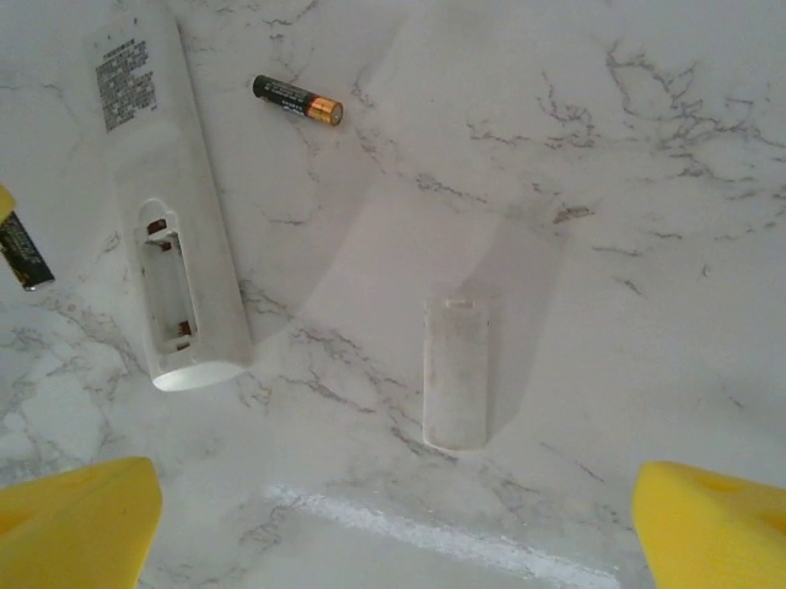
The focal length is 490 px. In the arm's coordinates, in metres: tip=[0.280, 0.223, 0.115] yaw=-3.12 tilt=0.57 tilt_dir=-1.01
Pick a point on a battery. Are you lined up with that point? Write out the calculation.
Battery: pixel (292, 98)
Going straight down, the gripper lands at: (476, 405)
Offset right in the image ≈ -0.076 m
Offset up in the image ≈ 0.128 m
Image right, in the arm's axes = (cos(yaw), sin(yaw)) = (cos(-3.12), sin(-3.12)) = (-1.000, -0.022)
Image up, in the arm's axes = (-sin(yaw), cos(yaw)) = (0.022, -1.000)
Move = offset right × image right + offset up × image up = -0.076 × (-1.000, -0.022) + 0.128 × (0.022, -1.000) = (0.079, -0.126) m
Goal = tip + move = (0.280, 0.223) + (0.079, -0.126) = (0.359, 0.097) m
Length of the move = √(0.079² + (-0.126)²) = 0.149 m
Lined up (within 0.02 m)? 0.149 ≥ 0.02, so no
